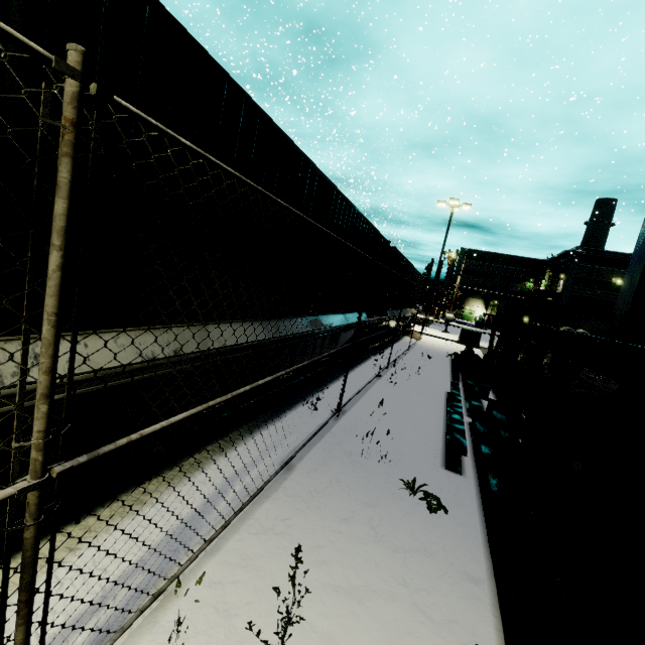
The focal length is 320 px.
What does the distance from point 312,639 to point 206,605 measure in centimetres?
83

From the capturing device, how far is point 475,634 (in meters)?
2.64

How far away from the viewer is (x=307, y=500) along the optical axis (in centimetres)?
381

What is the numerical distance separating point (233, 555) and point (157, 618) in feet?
2.34

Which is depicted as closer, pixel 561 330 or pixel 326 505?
pixel 326 505

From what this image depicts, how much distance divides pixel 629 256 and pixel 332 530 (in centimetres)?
6292

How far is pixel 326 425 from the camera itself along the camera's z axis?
18.7 ft

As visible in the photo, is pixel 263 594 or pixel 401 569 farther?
pixel 401 569

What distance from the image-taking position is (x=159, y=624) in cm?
224

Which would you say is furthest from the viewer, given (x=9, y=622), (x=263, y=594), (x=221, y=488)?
(x=221, y=488)

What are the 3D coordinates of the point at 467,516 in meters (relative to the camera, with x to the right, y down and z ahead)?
(1.85, 2.48, 4.12)

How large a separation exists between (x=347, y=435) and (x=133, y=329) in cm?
405

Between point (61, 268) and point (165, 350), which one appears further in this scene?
point (165, 350)

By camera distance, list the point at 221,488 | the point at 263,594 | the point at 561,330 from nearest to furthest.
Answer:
1. the point at 263,594
2. the point at 221,488
3. the point at 561,330

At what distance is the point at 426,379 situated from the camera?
35.7 feet

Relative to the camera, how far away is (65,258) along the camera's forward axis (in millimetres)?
1233

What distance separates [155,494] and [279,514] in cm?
128

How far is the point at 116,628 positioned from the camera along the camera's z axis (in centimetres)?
212

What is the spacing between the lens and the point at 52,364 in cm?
128

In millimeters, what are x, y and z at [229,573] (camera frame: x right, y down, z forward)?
(-784, 2115, 2713)

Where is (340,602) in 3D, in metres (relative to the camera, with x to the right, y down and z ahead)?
(0.15, 2.31, 2.67)

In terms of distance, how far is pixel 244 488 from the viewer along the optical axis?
3.30 meters

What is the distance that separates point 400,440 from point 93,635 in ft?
15.7
